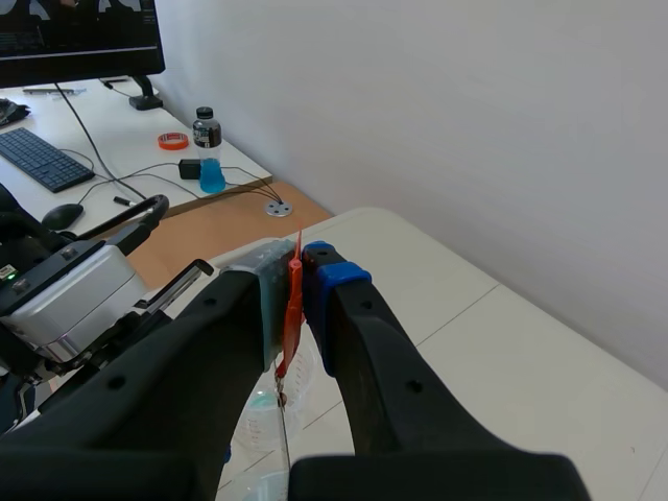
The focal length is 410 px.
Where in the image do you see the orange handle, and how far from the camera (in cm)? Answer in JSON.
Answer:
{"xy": [294, 297], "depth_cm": 12.0}

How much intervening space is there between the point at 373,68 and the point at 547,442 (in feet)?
2.336

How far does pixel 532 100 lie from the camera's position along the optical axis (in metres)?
0.616

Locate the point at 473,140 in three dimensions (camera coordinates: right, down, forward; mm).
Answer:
(235, -190, 716)

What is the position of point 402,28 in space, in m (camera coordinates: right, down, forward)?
(0.115, -0.401, 0.740)

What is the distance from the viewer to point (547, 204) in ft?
2.157

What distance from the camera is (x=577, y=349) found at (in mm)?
529

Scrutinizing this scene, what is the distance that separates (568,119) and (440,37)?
256 millimetres

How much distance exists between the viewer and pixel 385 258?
640 mm

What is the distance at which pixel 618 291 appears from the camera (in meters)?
0.619

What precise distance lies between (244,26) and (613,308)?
108.7 cm

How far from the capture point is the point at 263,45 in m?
1.073

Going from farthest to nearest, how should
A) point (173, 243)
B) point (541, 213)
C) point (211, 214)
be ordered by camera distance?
1. point (211, 214)
2. point (173, 243)
3. point (541, 213)

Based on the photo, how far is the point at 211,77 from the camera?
4.424 feet

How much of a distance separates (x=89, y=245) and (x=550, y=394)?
0.497 m

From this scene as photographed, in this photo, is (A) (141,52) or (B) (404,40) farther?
(A) (141,52)

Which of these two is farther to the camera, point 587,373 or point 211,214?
point 211,214

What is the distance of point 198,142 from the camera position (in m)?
1.043
